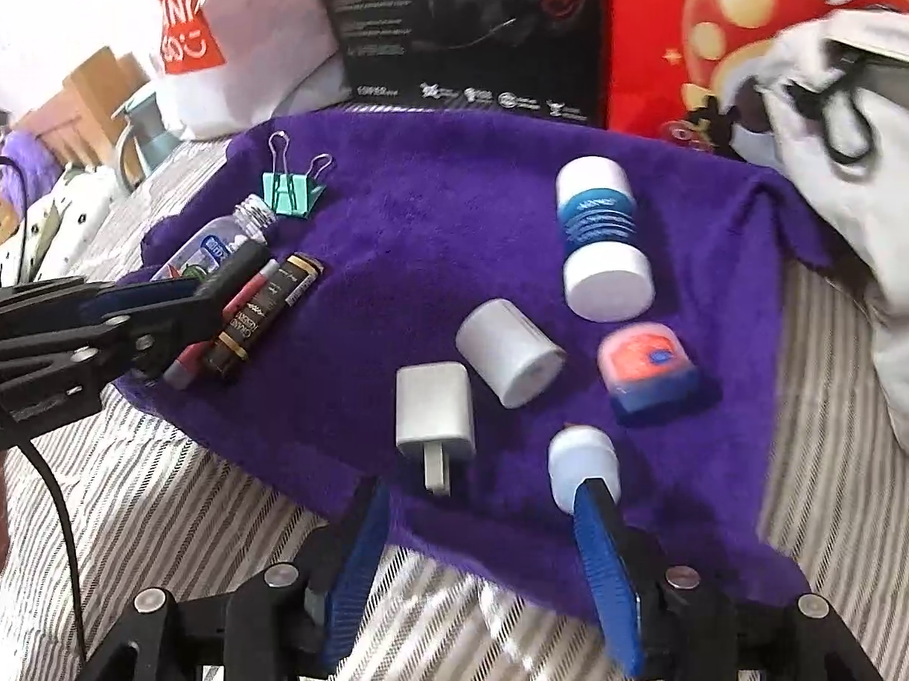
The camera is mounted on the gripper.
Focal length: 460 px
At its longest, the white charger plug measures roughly 4.6 cm.
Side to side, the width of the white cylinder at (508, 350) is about 2.7 cm.
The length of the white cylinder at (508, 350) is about 4.0 cm.
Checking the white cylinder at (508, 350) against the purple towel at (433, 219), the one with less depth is the white cylinder.
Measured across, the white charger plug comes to 2.6 cm.
